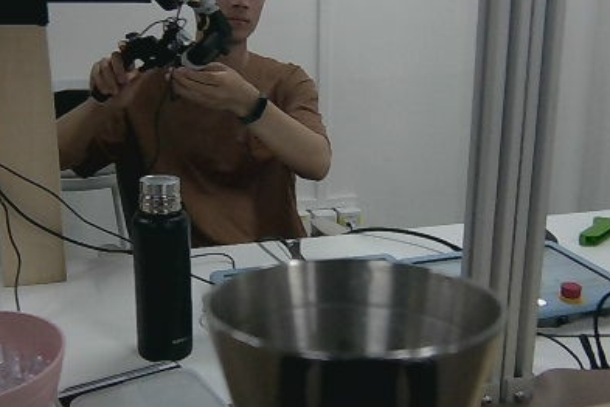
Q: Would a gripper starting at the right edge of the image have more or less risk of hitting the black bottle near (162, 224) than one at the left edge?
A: less
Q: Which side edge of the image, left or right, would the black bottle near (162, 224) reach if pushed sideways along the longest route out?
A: right
